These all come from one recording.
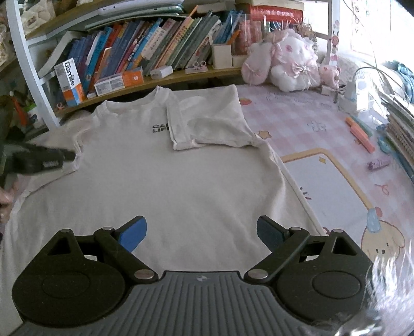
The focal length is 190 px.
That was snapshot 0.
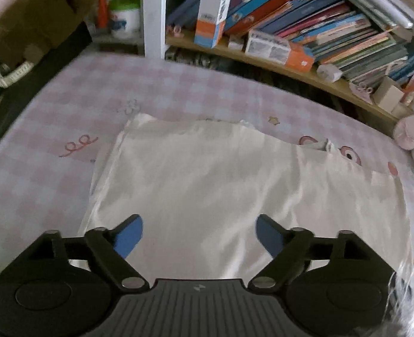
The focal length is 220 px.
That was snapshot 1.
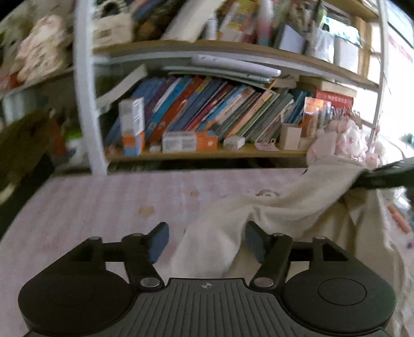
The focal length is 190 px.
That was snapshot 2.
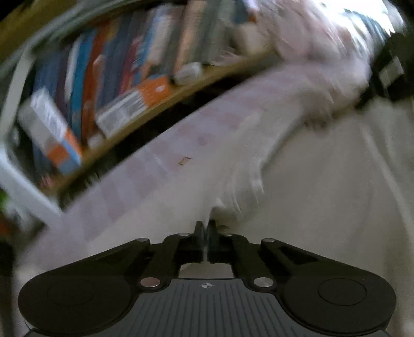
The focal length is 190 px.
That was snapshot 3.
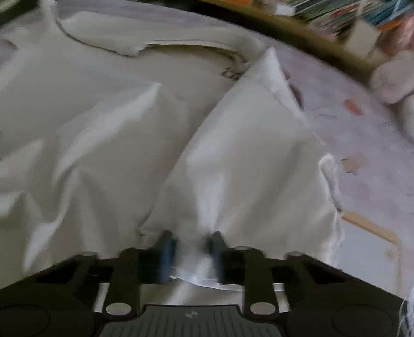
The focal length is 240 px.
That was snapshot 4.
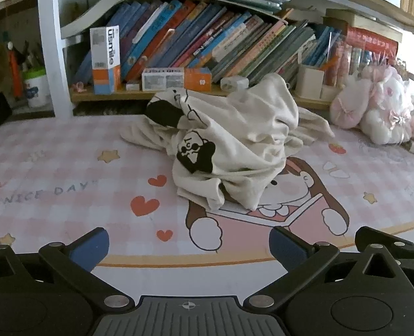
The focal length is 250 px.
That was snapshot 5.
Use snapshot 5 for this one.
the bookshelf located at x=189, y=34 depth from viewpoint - 0.480 meters
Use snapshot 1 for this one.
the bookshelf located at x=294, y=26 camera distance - 0.373 meters
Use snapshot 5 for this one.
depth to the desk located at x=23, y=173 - 0.305 meters
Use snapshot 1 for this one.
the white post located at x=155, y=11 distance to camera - 0.333 meters
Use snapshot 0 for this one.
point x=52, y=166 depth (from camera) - 0.188 meters
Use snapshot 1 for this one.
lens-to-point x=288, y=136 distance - 0.349 meters
